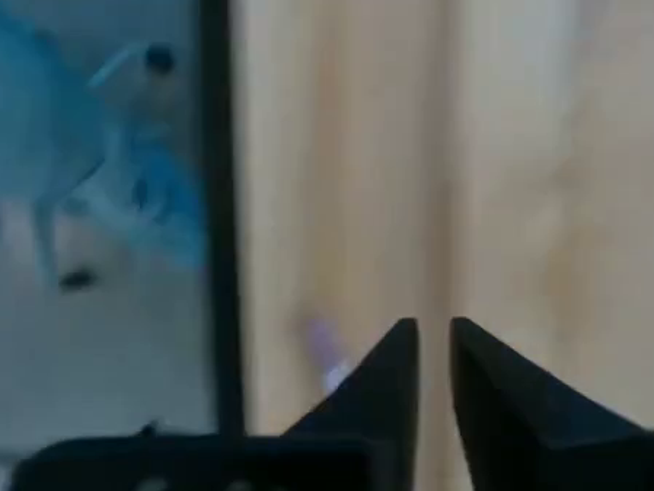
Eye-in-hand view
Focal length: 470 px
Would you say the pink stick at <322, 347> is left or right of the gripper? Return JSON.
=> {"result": "left"}
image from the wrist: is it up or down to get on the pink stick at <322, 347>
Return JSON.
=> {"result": "down"}
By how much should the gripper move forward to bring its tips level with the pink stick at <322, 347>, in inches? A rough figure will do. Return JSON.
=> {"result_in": 3}
